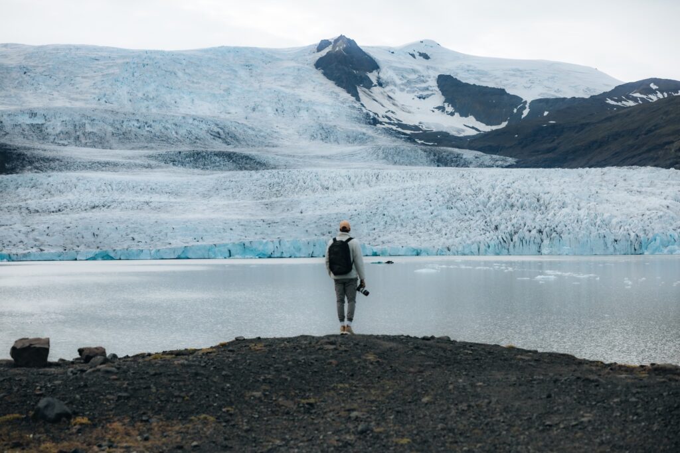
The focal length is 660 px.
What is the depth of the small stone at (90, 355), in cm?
720.7
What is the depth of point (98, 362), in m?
6.609
